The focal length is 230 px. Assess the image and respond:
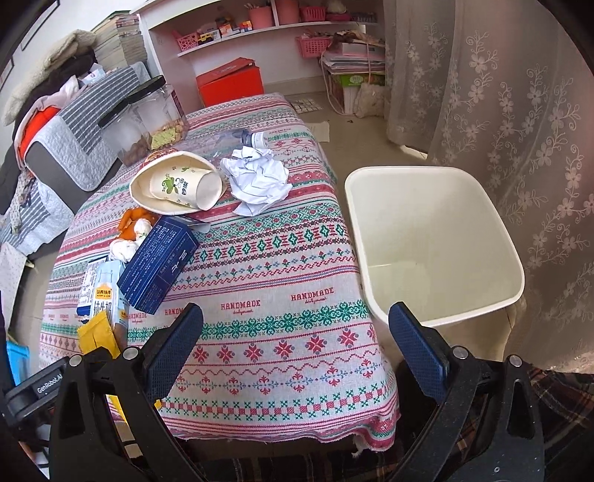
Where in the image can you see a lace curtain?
(520, 111)

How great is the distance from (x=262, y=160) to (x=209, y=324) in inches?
7.30

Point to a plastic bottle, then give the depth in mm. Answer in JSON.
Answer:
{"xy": [252, 139], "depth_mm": 313}

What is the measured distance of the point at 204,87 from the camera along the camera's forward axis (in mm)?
688

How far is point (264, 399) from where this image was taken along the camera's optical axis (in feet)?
0.53

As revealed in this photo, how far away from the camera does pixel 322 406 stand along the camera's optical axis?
0.502ft

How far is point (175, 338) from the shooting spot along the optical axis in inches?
3.04

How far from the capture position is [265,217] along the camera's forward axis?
0.894 ft

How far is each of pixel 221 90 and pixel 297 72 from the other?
543 millimetres

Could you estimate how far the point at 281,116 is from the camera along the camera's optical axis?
0.41m

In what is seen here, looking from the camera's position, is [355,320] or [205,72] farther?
[205,72]

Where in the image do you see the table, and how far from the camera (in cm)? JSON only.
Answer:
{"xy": [281, 259], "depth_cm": 23.7}

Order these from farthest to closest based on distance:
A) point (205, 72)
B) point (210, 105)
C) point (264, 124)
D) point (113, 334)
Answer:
point (205, 72)
point (210, 105)
point (264, 124)
point (113, 334)

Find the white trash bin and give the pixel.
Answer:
(501,230)

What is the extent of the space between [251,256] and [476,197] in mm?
333

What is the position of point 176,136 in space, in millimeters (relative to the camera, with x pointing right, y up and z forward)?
(-265, 233, 415)

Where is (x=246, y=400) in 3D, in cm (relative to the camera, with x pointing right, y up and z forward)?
(-4.5, -14.0, 16.2)

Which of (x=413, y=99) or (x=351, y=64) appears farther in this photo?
(x=351, y=64)

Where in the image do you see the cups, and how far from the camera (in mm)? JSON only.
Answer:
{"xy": [178, 182], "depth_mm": 248}

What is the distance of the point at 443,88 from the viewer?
0.45 meters

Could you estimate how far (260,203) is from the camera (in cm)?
24.8

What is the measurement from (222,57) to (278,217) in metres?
1.17
